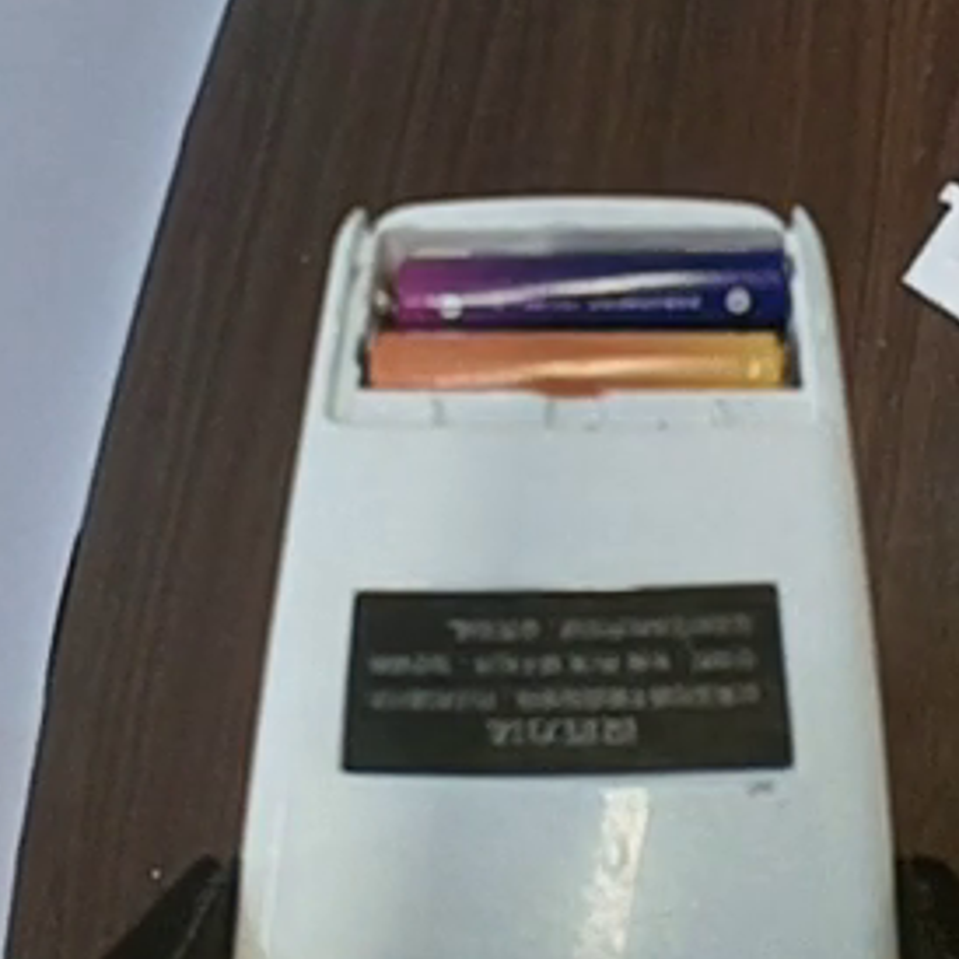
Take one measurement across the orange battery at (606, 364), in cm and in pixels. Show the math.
True span ≈ 4.3 cm
Edges: (369, 364), (785, 364)
Span in pixels = 785 - 369 = 416 px
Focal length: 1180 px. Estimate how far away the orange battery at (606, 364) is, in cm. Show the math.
Depth = focal length * true span / span in pixels = 1180 * 4.3 / 416 = 12.2 cm
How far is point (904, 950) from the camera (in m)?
0.079
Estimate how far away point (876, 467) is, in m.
0.264
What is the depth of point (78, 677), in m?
0.489
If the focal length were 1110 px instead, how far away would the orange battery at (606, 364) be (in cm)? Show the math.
Depth = focal length * true span / span in pixels = 1110 * 4.3 / 416 = 11.5 cm
